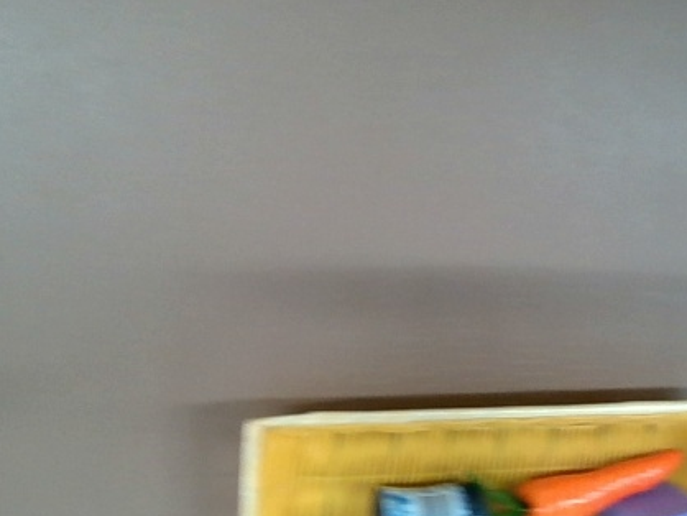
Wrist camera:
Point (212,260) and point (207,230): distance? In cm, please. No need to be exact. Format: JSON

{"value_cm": 2}

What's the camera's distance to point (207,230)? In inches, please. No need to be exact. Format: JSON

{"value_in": 17}

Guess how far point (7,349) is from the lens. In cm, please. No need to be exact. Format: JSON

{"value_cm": 43}

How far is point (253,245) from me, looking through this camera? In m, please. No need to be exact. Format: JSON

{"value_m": 0.44}

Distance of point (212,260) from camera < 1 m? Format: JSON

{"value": true}

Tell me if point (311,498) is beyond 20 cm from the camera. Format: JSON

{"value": true}

